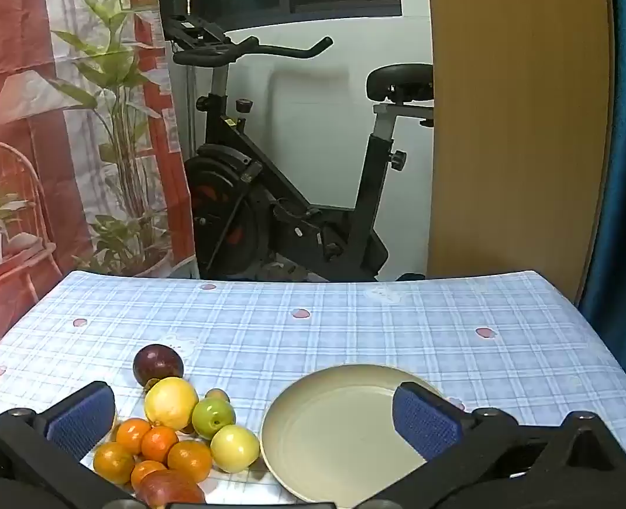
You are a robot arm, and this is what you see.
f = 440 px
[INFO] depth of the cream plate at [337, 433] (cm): 42.7
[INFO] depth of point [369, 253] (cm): 130.9
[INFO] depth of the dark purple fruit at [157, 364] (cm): 45.7
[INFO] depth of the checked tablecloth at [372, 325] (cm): 60.7
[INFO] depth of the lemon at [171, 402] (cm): 41.2
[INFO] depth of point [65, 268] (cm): 107.4
